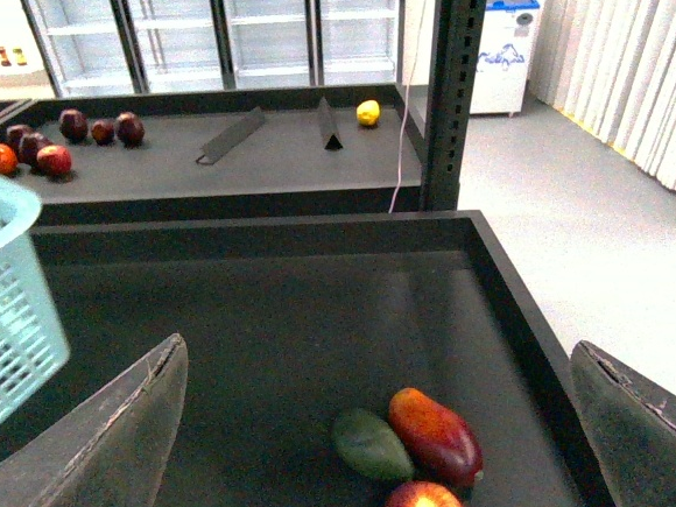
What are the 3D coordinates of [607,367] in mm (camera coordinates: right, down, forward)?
(52, 22, 89)

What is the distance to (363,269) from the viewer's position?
811mm

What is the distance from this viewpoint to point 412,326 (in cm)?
69.0

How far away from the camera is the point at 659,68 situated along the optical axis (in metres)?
2.48

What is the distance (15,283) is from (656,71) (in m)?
3.08

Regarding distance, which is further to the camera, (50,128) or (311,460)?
(50,128)

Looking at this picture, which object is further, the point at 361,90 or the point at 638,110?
the point at 638,110

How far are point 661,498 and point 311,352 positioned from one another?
58.9 centimetres

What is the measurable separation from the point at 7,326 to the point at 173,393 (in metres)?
0.39

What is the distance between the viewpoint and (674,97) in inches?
94.53

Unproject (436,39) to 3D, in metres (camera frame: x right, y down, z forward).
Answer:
(0.153, -0.333, 0.713)

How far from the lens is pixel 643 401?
0.08m

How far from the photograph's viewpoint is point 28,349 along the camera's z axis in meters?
0.42

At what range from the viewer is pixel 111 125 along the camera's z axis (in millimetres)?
1341

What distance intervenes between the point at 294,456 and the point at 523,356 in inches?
12.71

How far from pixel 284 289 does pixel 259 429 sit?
268mm

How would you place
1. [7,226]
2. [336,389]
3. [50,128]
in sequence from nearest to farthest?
[7,226] < [336,389] < [50,128]

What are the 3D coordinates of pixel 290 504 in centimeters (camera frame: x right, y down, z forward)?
(-4.8, 25.5, 47.0)

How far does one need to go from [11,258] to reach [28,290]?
38 millimetres

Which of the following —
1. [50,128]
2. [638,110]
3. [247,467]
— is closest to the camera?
[247,467]

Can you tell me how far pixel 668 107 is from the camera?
2.44 m

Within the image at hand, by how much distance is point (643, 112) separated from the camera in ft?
8.58

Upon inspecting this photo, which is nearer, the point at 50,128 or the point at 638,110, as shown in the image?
the point at 50,128
